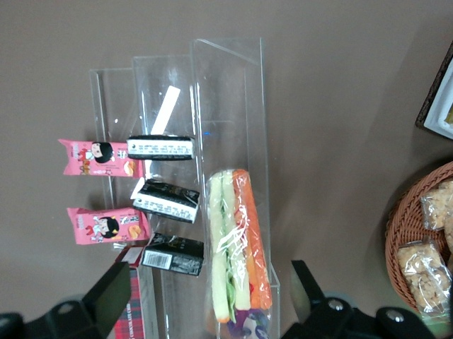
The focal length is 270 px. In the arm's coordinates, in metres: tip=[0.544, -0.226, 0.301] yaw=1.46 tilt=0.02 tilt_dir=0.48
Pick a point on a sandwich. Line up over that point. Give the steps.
Sandwich: pixel (236, 248)
Spot straight below the gripper: (219, 204)
Offset right in the image ≈ 0.017 m
Offset up in the image ≈ -0.032 m
Image right, in the arm's axes = (cos(yaw), sin(yaw)) = (cos(1.46), sin(1.46)) = (0.111, 0.994)
Image up, in the arm's axes = (-sin(yaw), cos(yaw)) = (-0.994, 0.111)
Move = offset right × image right + offset up × image up = 0.017 × (0.111, 0.994) + (-0.032) × (-0.994, 0.111) = (0.034, 0.013) m
Goal = tip + move = (0.544, -0.226) + (0.034, 0.013) = (0.578, -0.213) m
Distance to move = √(0.034² + 0.013²) = 0.036 m
Lined up to begin with (within 0.02 m)? 0.036 ≥ 0.02, so no
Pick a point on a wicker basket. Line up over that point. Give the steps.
Wicker basket: pixel (398, 236)
Spot straight below the gripper: (219, 204)
Offset right in the image ≈ 0.276 m
Offset up in the image ≈ -0.095 m
Image right, in the arm's axes = (cos(yaw), sin(yaw)) = (cos(1.46), sin(1.46)) = (0.111, 0.994)
Image up, in the arm's axes = (-sin(yaw), cos(yaw)) = (-0.994, 0.111)
Move = offset right × image right + offset up × image up = 0.276 × (0.111, 0.994) + (-0.095) × (-0.994, 0.111) = (0.125, 0.264) m
Goal = tip + move = (0.544, -0.226) + (0.125, 0.264) = (0.669, 0.038) m
Distance to move = √(0.125² + 0.264²) = 0.292 m
Lined up to begin with (within 0.02 m)? 0.292 ≥ 0.02, so no
